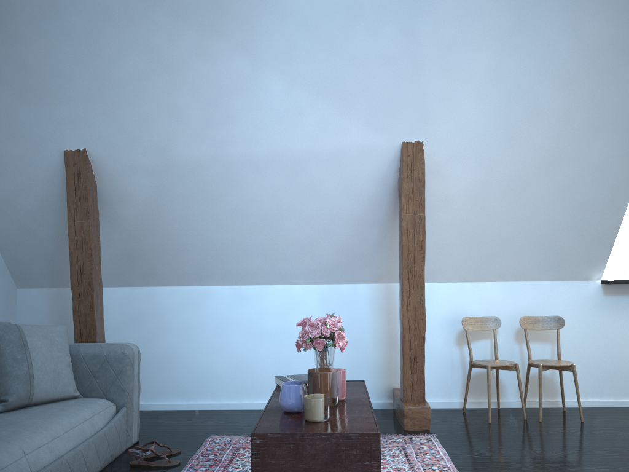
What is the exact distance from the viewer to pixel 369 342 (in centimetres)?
421

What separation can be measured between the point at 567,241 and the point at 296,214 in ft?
6.50

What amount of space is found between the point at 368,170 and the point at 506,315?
162cm

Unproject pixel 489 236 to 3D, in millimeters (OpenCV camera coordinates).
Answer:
(1274, 7, 3956)

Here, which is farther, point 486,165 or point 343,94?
point 486,165

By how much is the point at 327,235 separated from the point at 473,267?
3.76ft

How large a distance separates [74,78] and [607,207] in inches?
142

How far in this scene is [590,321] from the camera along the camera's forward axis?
4.16 meters

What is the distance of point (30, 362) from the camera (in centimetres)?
289

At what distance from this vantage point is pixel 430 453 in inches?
120

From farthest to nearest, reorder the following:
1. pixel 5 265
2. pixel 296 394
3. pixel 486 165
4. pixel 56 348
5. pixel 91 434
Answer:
1. pixel 5 265
2. pixel 486 165
3. pixel 56 348
4. pixel 91 434
5. pixel 296 394

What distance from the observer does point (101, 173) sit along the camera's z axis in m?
3.70

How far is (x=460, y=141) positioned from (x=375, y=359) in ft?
5.80

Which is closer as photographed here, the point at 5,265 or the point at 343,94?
the point at 343,94

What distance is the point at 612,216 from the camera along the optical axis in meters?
3.83

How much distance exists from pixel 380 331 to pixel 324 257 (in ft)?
2.40

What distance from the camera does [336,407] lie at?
2137 millimetres

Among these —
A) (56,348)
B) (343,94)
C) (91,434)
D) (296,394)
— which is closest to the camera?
(296,394)

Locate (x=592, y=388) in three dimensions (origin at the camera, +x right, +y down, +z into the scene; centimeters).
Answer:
(210, 116, 412)

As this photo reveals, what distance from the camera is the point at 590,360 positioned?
4.14 meters

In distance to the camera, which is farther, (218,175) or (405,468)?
(218,175)

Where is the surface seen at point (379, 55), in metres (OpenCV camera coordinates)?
(0.38, -1.06, 3.20)

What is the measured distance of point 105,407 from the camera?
3.07 metres
